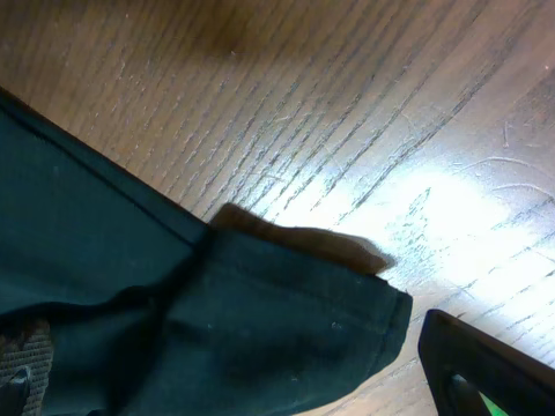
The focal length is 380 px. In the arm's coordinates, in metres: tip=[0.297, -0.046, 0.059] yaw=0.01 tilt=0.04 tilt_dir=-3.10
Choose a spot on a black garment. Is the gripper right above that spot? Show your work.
Black garment: at (19, 231)
Spot straight below the gripper: (240, 216)
Error right in the image ≈ -0.099 m
Error up in the image ≈ -0.009 m
Image right, in the arm's axes = (cos(yaw), sin(yaw)) = (cos(0.01), sin(0.01)) = (1.000, 0.010)
Image up, in the arm's axes = (-sin(yaw), cos(yaw)) = (-0.010, 1.000)
Move = error right × image right + error up × image up = -0.099 × (1.000, 0.010) + (-0.009) × (-0.010, 1.000) = (-0.099, -0.010) m
Goal = tip + move = (0.297, -0.046) + (-0.099, -0.010) = (0.198, -0.056) m
Length of the move = √((-0.099)² + (-0.010)²) = 0.100 m
Lined up (within 0.02 m)? 0.100 ≥ 0.02, so no
